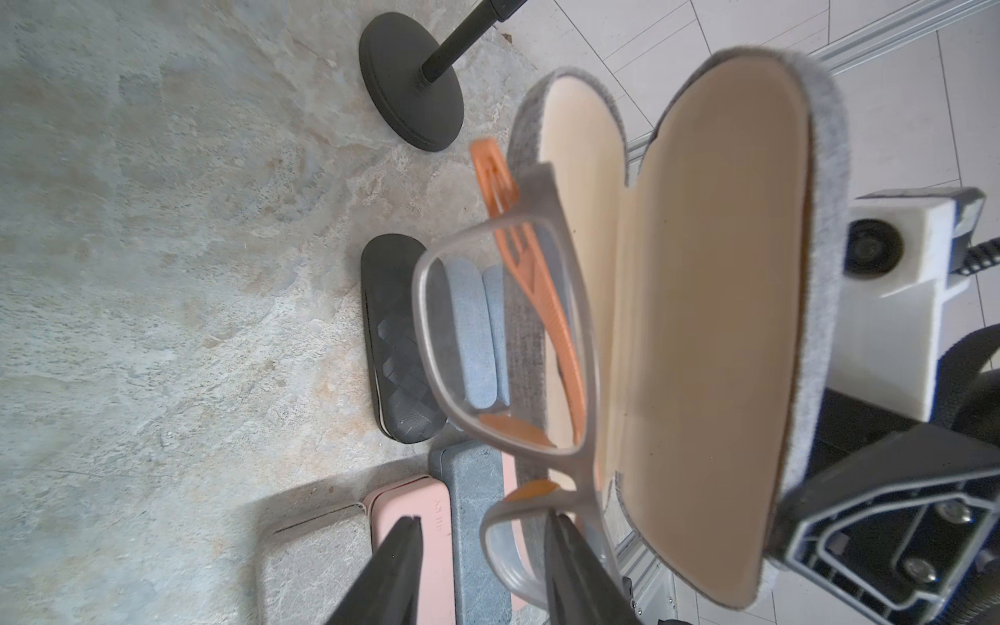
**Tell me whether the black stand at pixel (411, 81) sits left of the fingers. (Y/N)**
Y

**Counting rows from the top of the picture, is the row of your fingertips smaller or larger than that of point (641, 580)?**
Smaller

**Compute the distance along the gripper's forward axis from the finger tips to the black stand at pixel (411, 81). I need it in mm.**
Approximately 325mm

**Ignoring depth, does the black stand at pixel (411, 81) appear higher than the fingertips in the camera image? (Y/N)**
Y

